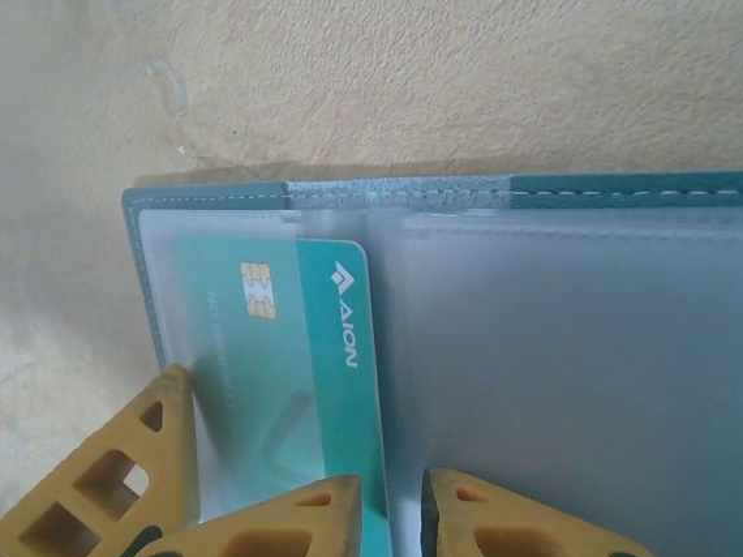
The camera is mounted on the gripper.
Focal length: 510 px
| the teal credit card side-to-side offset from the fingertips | left by 0.9 inches |
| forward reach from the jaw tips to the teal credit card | 0.8 inches |
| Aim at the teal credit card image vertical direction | up |
